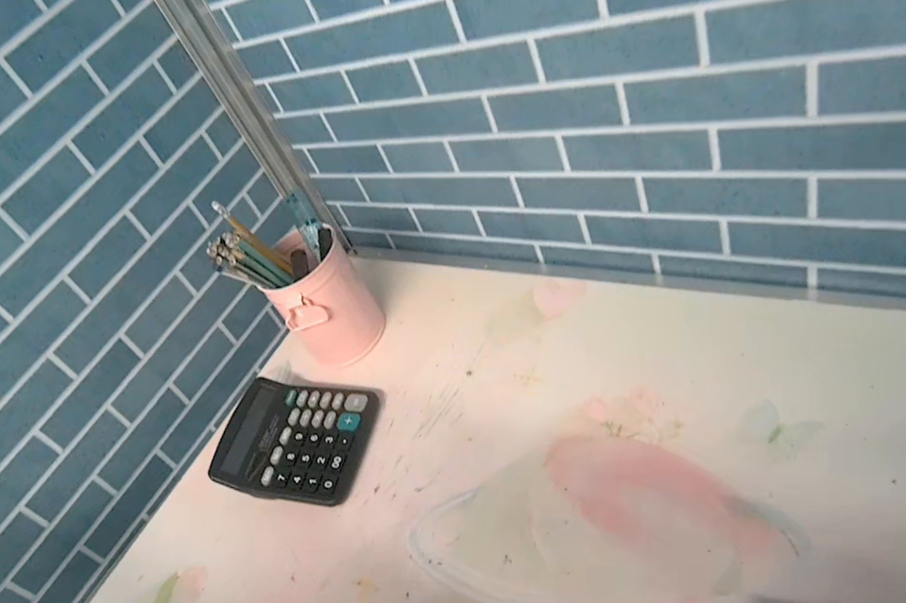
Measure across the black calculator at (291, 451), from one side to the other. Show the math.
Actual size ≈ 11.5 cm
Opposite edges: (285, 499), (301, 386)
Size in the image = √((301 − 285)² + (499 − 386)²) = 114 px
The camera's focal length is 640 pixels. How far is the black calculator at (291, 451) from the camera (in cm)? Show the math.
Distance from the camera = focal length × actual size ÷ size in the image = 640 × 11.5 ÷ 114 = 64.6 cm
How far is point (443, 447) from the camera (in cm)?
57.1
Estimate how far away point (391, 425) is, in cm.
61.4
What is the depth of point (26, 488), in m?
0.65
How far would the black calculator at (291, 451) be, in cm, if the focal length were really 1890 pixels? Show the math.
Distance from the camera = focal length × actual size ÷ size in the image = 1890 × 11.5 ÷ 114 = 190.7 cm
